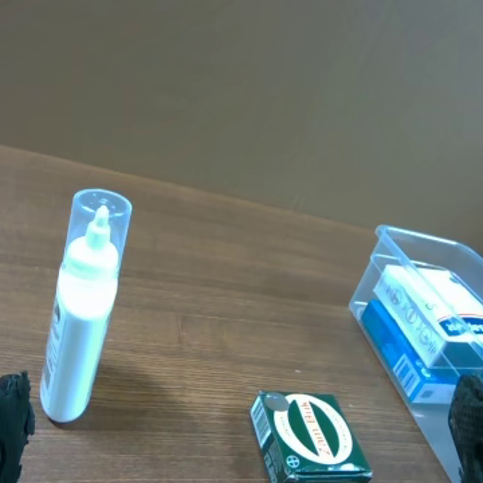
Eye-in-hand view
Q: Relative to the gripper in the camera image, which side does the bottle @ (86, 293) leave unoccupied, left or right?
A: right
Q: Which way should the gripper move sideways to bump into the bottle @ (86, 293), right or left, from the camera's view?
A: left
